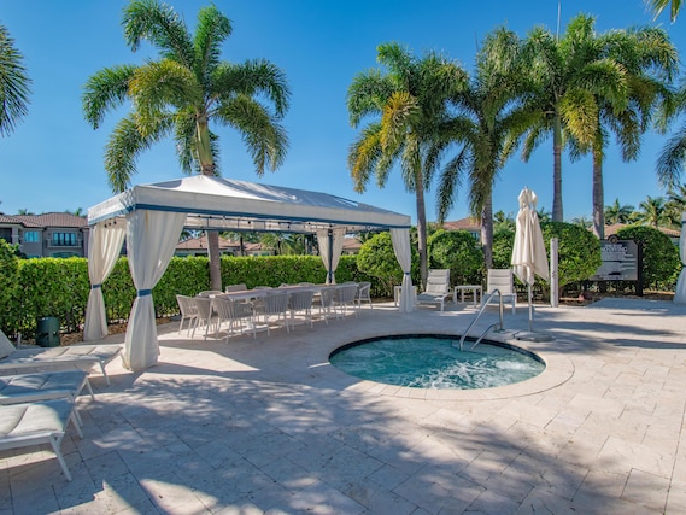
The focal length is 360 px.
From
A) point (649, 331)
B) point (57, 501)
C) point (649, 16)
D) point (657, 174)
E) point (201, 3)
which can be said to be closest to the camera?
point (57, 501)

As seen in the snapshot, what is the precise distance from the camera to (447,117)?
1201cm

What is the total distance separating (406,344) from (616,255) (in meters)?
10.3

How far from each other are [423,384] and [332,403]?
5.46 feet

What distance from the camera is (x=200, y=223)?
9755 mm

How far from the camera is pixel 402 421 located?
11.8 feet

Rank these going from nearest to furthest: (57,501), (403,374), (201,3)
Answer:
(57,501) < (403,374) < (201,3)

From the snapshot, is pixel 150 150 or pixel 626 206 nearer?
pixel 150 150

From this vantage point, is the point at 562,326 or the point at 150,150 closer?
the point at 562,326

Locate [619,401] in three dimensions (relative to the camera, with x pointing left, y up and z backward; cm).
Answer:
(-306, -159, -392)

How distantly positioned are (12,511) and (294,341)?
4864 mm

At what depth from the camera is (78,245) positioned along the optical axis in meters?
40.6

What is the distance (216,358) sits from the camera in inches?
241

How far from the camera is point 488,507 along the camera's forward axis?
2.32 meters

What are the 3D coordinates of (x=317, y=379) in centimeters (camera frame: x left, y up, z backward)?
(34, -166, -494)

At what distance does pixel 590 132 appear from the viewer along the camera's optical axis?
1030cm

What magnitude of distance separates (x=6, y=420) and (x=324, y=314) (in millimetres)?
6883

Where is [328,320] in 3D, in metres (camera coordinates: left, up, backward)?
(0.37, -1.66, -9.55)

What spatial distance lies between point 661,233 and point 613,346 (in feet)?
32.0

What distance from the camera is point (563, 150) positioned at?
1443 centimetres

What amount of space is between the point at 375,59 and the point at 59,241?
42.2 metres

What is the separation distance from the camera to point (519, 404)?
3.89 m

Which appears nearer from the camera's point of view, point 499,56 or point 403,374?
point 403,374
